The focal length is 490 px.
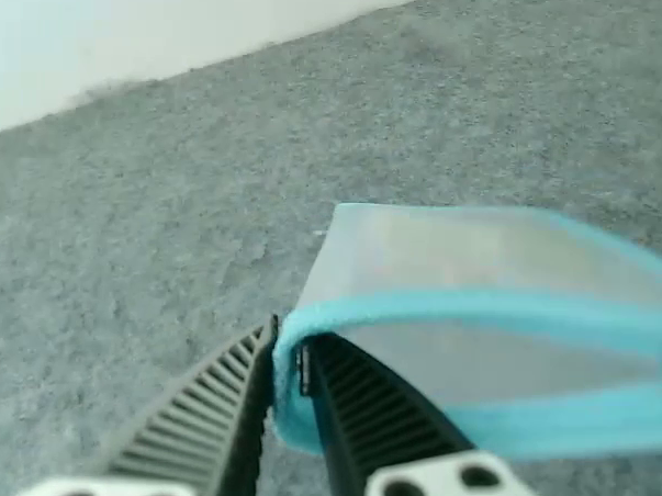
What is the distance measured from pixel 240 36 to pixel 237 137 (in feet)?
0.438

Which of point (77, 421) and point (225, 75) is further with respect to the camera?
point (225, 75)

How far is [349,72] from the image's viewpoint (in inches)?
16.13

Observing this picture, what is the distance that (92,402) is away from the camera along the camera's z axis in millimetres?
247

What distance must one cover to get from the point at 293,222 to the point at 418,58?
197 mm

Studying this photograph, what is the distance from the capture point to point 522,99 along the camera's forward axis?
0.362 m

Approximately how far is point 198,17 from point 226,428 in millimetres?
422

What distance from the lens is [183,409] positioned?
0.092 m

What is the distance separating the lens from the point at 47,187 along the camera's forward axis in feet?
1.166

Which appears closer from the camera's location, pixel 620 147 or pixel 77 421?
pixel 77 421

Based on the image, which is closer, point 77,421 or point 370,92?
point 77,421

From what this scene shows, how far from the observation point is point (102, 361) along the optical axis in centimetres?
26.1

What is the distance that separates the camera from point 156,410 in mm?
91

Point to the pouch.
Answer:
[483, 302]

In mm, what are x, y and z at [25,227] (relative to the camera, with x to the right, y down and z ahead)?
(-201, -13, 330)

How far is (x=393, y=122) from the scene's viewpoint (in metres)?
0.360

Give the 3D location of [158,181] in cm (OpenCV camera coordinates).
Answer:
(-12.0, -4.6, 34.8)

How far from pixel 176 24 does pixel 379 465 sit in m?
0.436
